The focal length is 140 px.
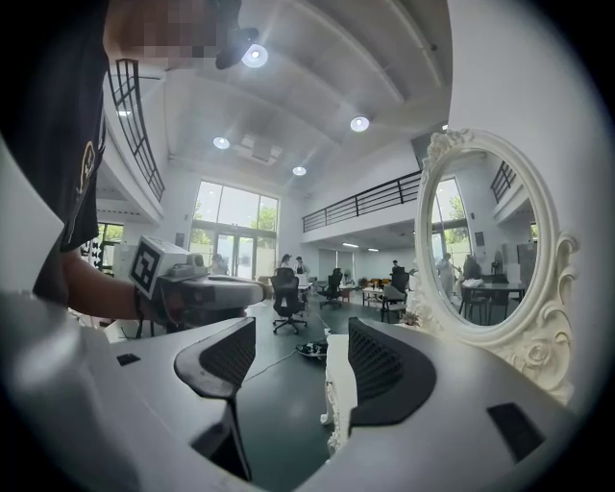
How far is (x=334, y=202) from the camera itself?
5.408 meters

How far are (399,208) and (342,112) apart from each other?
3080 mm

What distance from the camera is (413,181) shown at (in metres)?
3.387

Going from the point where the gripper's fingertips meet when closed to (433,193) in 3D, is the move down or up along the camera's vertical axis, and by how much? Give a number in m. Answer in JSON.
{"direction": "up", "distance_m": 0.282}

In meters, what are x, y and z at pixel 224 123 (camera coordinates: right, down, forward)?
(-2.303, -3.449, 3.031)

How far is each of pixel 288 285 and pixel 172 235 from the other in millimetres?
4178

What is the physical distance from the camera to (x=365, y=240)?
522.8 centimetres

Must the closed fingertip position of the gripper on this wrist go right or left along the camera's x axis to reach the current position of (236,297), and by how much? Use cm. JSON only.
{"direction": "left", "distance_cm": 7.9}

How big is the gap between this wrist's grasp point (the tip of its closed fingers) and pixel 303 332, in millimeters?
2759

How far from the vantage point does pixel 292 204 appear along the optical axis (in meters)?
6.358

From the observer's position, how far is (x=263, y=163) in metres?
4.765

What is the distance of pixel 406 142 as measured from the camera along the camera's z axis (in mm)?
3499

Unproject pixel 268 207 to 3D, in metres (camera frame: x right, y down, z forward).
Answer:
(-1.618, -1.680, 5.952)

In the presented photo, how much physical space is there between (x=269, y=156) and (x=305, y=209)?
9.431 feet

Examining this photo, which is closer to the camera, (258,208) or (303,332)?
(303,332)

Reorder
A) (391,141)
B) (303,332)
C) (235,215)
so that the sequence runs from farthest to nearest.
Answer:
(235,215), (391,141), (303,332)

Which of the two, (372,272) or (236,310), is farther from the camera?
(372,272)

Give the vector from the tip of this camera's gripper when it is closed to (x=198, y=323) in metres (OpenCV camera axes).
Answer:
(-0.140, 0.051, 0.051)

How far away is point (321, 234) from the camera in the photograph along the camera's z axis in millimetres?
5690

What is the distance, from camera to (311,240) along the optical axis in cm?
600.6

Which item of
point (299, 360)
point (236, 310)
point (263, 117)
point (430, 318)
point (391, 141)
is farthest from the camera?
point (391, 141)

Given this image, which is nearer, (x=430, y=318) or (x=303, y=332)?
(x=430, y=318)

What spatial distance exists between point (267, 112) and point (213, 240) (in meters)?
4.295

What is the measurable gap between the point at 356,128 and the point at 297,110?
1.735 metres

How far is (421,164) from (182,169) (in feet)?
25.045

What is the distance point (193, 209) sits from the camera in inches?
159.44

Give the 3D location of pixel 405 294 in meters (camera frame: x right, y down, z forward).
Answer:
(1.957, 0.945, 2.488)
